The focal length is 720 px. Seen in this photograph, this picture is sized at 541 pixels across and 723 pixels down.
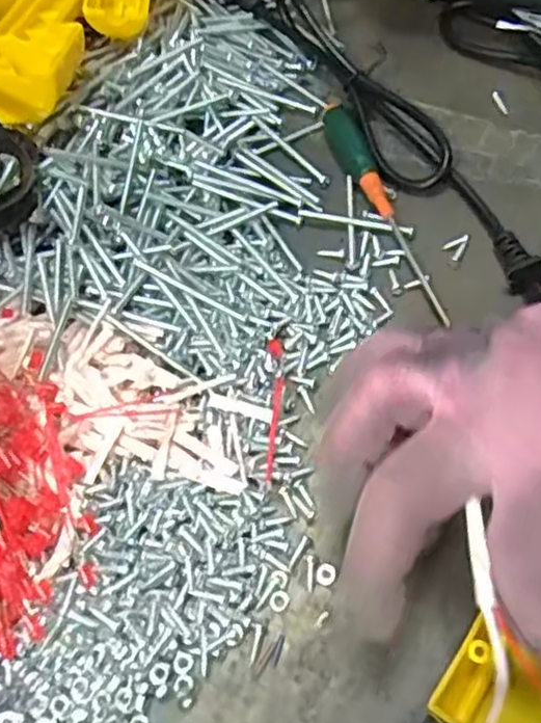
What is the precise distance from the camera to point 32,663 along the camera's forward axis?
0.28 meters

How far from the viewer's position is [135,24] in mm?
374

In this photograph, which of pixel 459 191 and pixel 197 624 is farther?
pixel 459 191

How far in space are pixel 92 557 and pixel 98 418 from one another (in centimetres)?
5.6

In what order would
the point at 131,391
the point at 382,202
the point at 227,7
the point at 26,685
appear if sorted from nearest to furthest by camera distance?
the point at 26,685, the point at 131,391, the point at 382,202, the point at 227,7

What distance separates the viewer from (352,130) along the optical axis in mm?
361

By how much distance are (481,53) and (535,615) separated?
12.51 inches

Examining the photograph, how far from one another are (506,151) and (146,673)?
0.29 metres

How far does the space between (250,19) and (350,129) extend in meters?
0.11

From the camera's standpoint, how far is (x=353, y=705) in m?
0.26

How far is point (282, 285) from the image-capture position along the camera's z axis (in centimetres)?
33.3

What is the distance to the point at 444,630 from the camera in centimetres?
26.8

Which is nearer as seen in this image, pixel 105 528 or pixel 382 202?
pixel 105 528

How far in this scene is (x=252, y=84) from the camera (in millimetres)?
391

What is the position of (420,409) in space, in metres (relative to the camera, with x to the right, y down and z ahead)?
(0.047, 0.015, 0.223)

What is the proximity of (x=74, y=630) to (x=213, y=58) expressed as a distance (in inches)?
11.85

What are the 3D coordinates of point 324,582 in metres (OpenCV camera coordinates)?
(0.021, 0.084, 0.280)

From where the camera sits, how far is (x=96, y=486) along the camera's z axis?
0.29m

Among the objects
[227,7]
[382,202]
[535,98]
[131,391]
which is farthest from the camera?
[227,7]

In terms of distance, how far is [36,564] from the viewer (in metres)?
0.28

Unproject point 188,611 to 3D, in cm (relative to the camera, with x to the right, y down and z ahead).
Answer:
(-3.1, 9.4, 28.0)

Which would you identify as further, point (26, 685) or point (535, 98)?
point (535, 98)

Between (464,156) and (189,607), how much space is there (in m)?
0.26
